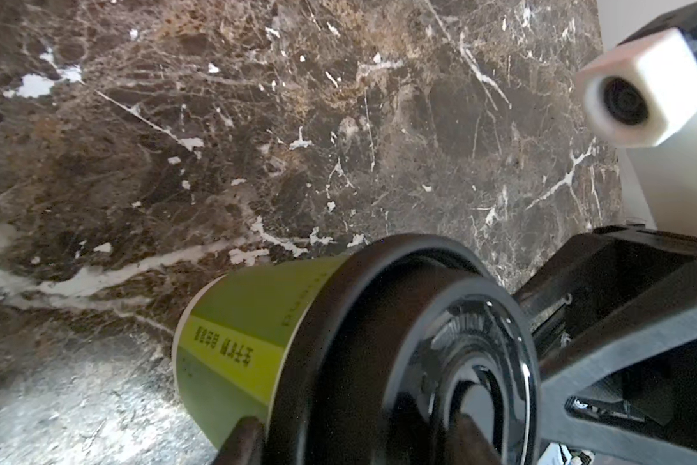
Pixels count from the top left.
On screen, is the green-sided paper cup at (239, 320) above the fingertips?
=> yes
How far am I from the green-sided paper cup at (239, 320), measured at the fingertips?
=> 51 mm
